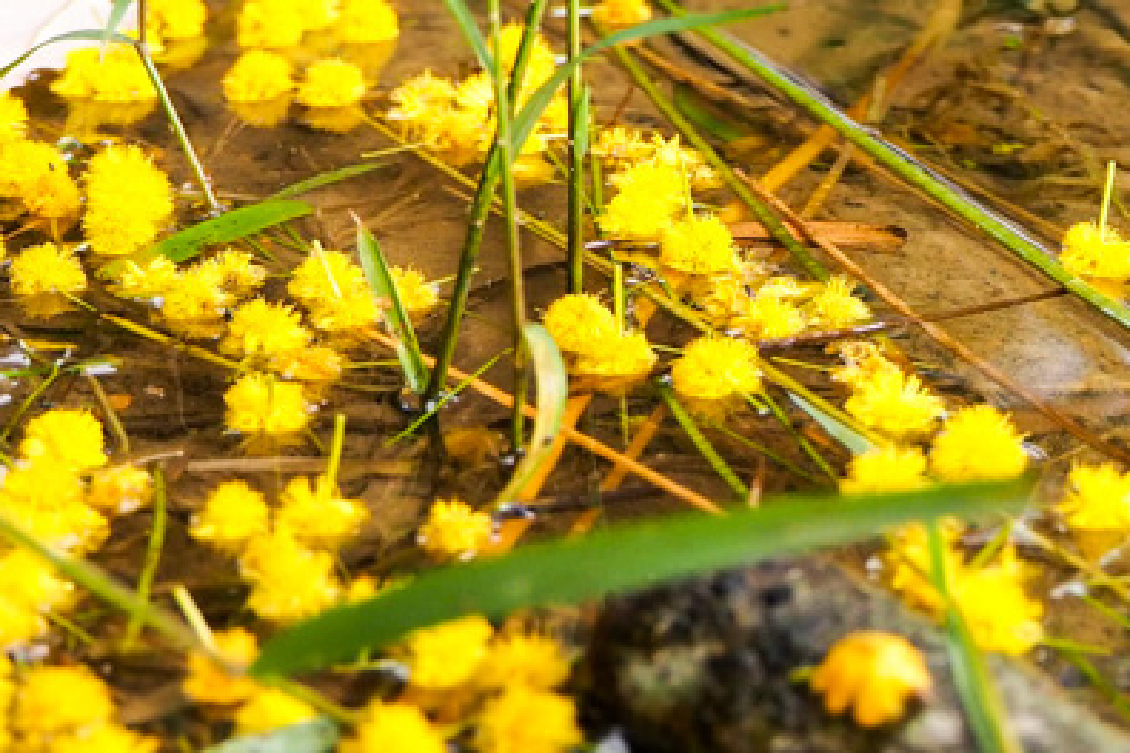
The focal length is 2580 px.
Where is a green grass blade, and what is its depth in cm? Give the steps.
Pixel: (614, 569)
Opposite edges: (261, 648), (1020, 483)
Apparent size = √((1020 - 261)² + (648 - 483)²) = 777 px
Physical size ≈ 5.9 cm
Depth = focal length × physical size / apparent size = 2580 × 5.9 / 777 = 19.6 cm
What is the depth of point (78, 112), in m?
0.325
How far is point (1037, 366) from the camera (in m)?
0.279
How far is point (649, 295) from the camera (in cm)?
28.7
